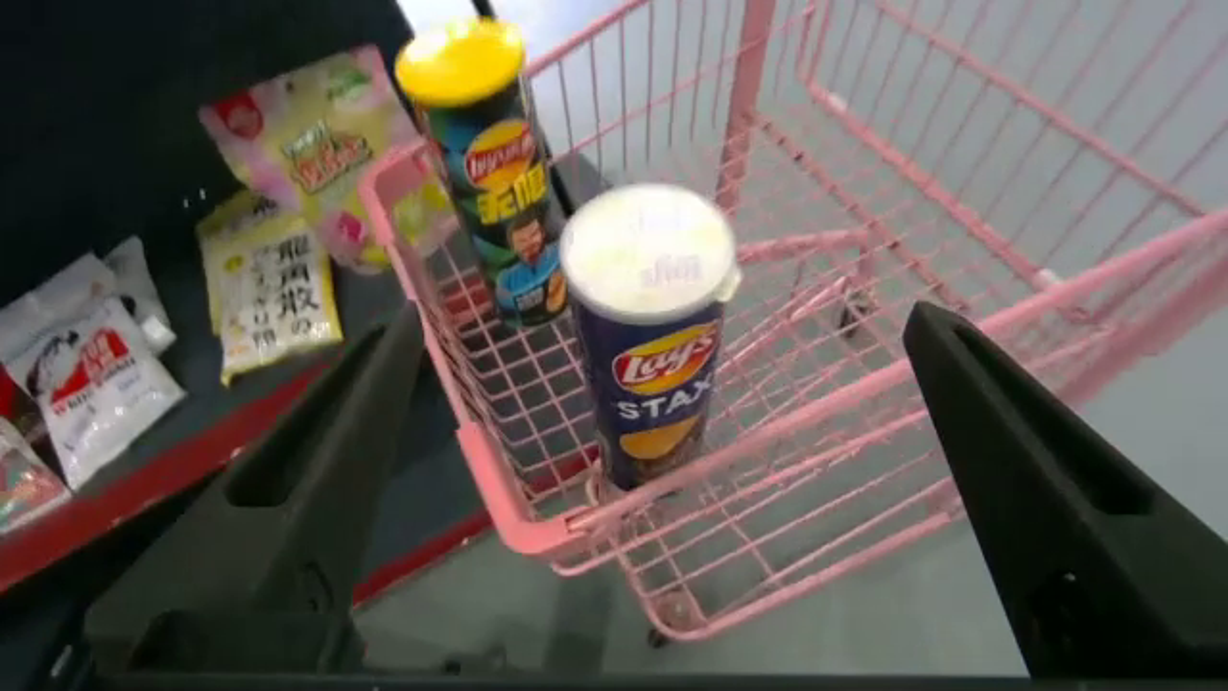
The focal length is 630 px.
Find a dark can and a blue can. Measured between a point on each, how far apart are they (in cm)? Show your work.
Dark can: pixel (463, 60), depth: about 33.5 cm
Blue can: pixel (649, 252), depth: about 24.7 cm
Offset in the image plane: about 14.9 cm
Depth offset = 33.5 - 24.7 = 8.8 cm
Total distance = sqrt(offset in the image plane^2 + depth offset^2) = sqrt(14.9^2 + 8.8^2) = 17.3 cm
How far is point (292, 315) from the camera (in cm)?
66.0
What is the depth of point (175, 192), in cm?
75.2
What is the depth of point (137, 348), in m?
0.666
